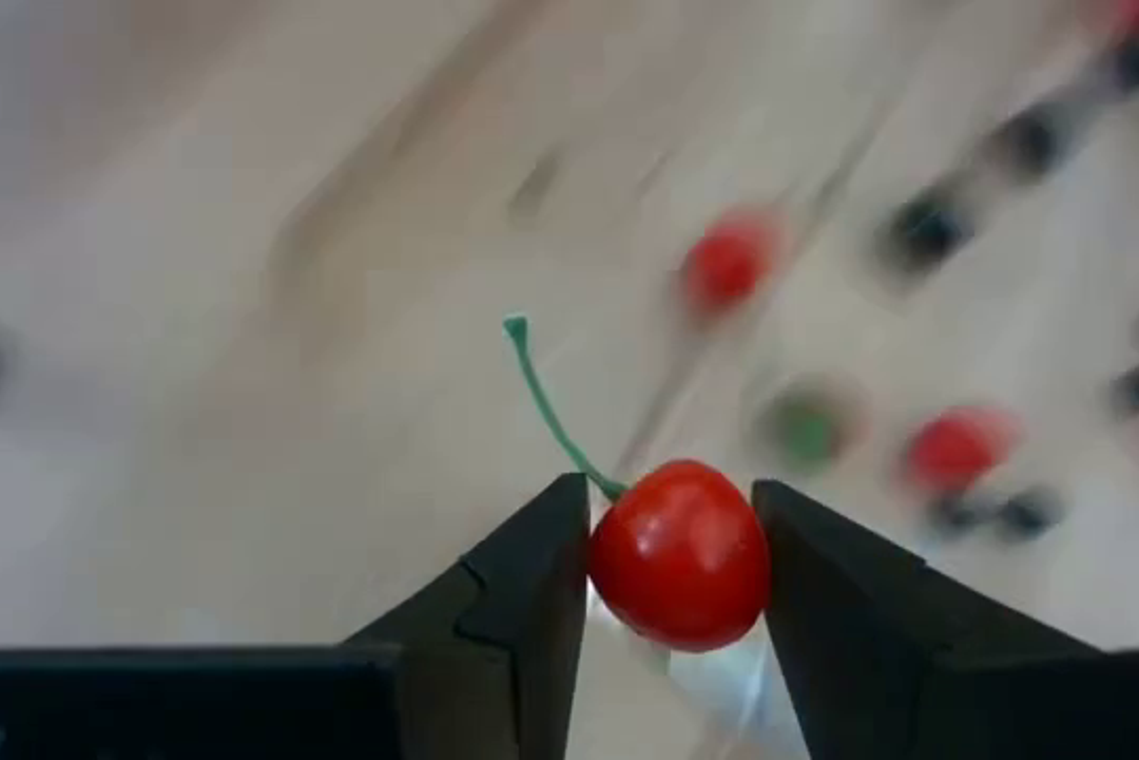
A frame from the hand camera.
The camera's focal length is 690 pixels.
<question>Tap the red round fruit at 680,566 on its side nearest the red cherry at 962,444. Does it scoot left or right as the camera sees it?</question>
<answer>left</answer>
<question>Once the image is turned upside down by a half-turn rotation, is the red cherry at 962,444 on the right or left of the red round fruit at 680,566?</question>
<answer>left</answer>
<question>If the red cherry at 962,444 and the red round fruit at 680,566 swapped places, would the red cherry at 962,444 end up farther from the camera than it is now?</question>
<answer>no</answer>
